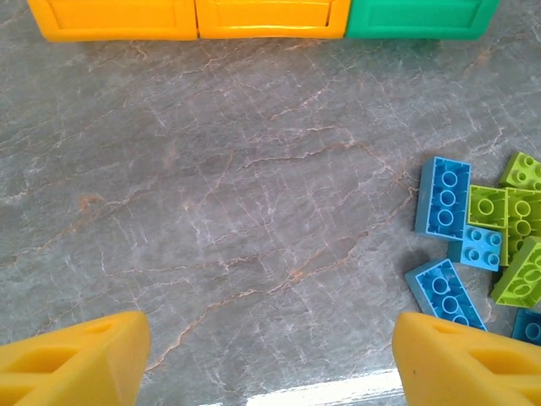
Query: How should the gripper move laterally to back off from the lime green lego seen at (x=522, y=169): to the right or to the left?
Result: left
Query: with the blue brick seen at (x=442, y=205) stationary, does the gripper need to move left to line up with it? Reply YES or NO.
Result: NO
